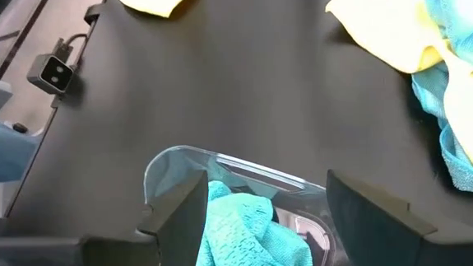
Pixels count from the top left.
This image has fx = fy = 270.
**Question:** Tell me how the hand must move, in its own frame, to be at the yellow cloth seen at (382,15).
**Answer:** Measured from the fingertips in the gripper's own frame, the yellow cloth seen at (382,15) lies 6.7in right, 3.2in up and 10.8in forward.

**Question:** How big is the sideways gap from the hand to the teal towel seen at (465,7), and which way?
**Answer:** Best guess: 7.9in right.

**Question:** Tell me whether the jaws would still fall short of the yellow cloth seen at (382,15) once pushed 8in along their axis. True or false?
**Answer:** True.

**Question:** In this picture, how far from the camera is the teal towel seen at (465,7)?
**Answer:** I'd estimate 9.9in.

